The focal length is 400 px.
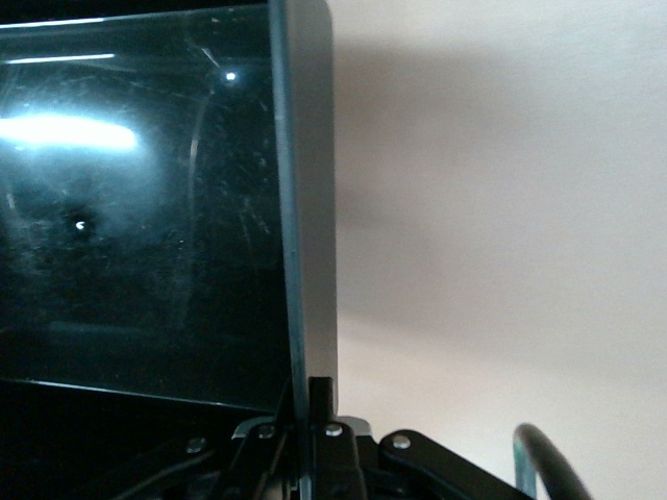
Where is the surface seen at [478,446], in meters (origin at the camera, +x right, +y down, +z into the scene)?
(0.153, 0.209, 0.429)

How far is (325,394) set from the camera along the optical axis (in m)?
0.141

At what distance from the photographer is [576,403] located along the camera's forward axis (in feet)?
1.194

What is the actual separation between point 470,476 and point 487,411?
0.349 meters

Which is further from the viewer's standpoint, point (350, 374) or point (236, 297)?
point (350, 374)

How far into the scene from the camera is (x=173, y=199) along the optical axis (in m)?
0.220

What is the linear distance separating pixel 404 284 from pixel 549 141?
6.56 inches

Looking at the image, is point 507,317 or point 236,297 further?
point 507,317

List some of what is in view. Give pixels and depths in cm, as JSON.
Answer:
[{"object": "box wall", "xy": [310, 229], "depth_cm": 12.6}]

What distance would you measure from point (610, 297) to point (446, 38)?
23.3cm

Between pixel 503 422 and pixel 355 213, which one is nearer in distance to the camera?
pixel 355 213

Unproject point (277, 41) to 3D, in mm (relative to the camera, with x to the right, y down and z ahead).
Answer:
(-14, -50, 95)

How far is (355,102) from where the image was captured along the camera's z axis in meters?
0.316

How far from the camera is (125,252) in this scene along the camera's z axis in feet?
0.768

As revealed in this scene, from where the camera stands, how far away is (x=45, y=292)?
0.822 ft

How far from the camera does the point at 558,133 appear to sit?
0.908 feet

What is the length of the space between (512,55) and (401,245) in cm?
16.5

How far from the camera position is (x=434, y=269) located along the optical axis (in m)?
0.356
